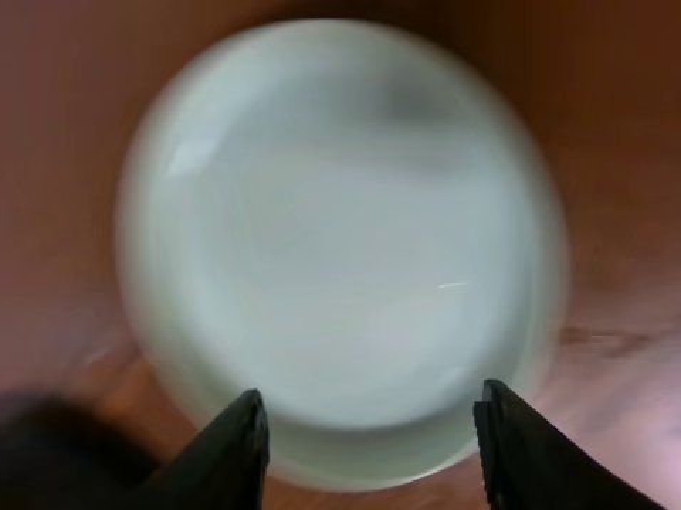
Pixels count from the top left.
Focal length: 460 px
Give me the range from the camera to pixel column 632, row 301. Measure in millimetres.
156 mm

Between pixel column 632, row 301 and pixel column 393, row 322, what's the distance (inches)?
3.5 in

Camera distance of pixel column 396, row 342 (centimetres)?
19.6 cm

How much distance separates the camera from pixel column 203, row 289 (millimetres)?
235 mm

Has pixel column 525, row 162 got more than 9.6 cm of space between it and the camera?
yep

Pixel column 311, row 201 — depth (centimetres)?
19.8 cm

